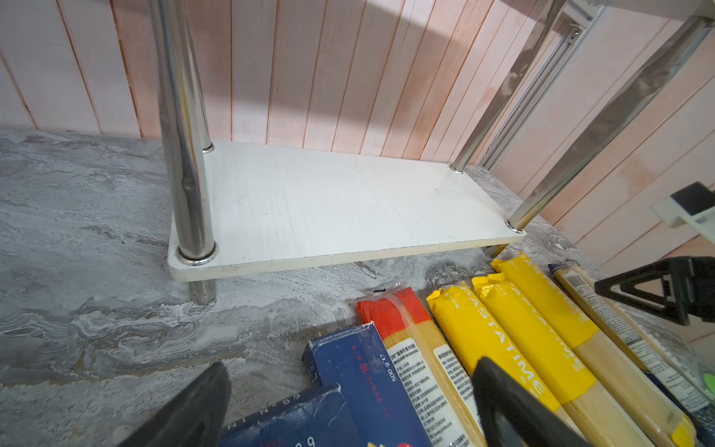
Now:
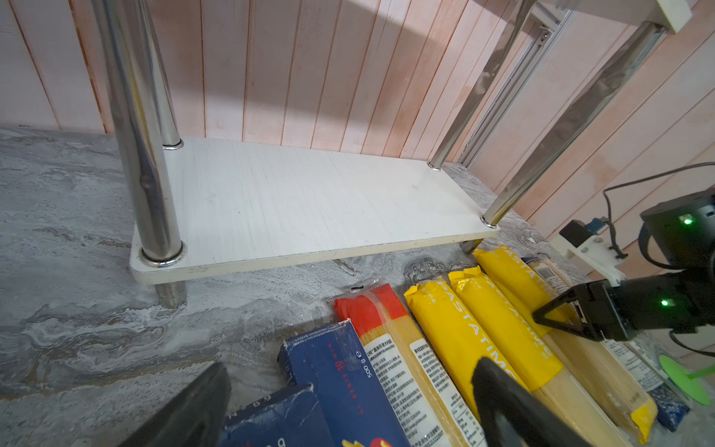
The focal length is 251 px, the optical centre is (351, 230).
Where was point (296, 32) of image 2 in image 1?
[321, 38]
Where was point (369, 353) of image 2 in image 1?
[392, 357]
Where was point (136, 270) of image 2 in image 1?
[173, 268]
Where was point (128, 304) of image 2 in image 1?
[163, 300]
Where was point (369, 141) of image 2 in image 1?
[389, 144]
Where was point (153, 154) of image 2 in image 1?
[195, 158]
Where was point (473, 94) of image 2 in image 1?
[499, 95]
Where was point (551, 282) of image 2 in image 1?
[581, 291]
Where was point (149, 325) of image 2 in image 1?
[182, 320]
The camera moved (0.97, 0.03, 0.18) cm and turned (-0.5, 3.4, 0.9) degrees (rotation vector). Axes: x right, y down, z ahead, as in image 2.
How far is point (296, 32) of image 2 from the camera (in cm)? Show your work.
Match in image 1: (321, 38)
Lens distortion: small, but non-square pixels can throw off triangulation
Estimated depth ≈ 42.5 cm
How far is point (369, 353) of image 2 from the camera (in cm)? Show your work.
Match in image 1: (392, 357)
Lens distortion: small, but non-square pixels can throw off triangulation
Estimated depth ≈ 24.7 cm
